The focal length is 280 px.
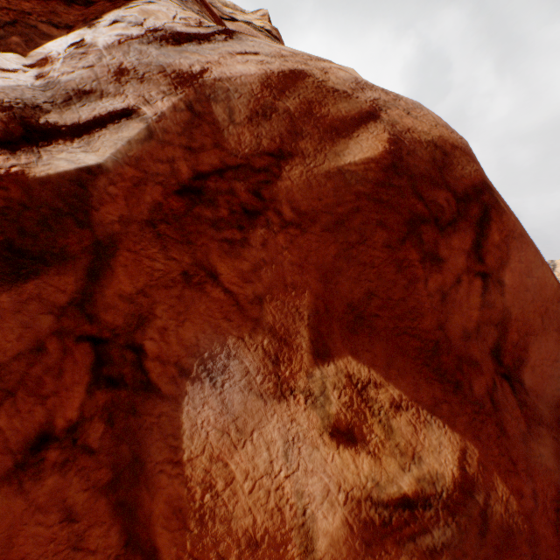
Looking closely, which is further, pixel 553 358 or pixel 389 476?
pixel 553 358

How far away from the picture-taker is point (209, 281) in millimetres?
3178

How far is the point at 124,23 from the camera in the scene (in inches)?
176

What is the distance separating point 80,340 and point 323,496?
2.64 meters

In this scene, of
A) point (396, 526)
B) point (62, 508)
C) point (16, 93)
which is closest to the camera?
point (62, 508)

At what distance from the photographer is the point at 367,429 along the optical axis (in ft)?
9.78

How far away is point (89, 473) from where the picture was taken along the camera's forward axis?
220 centimetres

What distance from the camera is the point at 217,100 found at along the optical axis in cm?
396

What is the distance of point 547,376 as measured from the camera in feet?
14.3

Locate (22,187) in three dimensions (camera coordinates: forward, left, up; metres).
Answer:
(2.64, 2.43, 0.87)

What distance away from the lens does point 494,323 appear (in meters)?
4.16

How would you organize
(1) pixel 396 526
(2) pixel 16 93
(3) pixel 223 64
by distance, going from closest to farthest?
(1) pixel 396 526
(2) pixel 16 93
(3) pixel 223 64

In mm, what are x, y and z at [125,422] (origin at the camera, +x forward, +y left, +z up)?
(2449, 1351, -1244)

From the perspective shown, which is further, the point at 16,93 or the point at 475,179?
the point at 475,179

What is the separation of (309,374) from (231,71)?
14.6 feet

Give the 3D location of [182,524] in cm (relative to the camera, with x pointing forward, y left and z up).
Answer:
(230, 80, -201)

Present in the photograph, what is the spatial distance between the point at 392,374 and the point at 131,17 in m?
6.70

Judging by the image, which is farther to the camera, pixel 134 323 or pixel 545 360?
pixel 545 360

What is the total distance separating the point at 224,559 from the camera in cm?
224

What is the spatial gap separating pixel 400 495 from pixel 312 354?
1584 mm

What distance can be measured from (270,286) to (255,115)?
2.49 m

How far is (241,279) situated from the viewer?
3287 mm

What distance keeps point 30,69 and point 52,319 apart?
3.93 m
